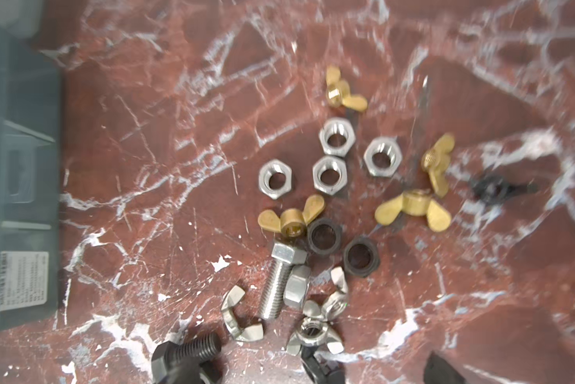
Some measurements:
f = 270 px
If a gripper meant to grasp the rightmost of the black nut near <323, 372> or the black screw near <187, 349> in the image slipped onto the other one, which did it end up grasping?
=> The black screw
Reading the photo as a north-up map, which of the black nut near <323, 372> or the silver bolt near <279, 281> would you reach first when walking in from its northern edge?
=> The silver bolt
If the black nut near <323, 372> were pushed sideways until it fit snugly against the black screw near <187, 349>, which way would it travel in the photo, left or right?
=> Left
If objects in the photo were listed from top to bottom, which of the black screw near <187, 349> or the silver bolt near <279, 281> would come later?
=> The black screw
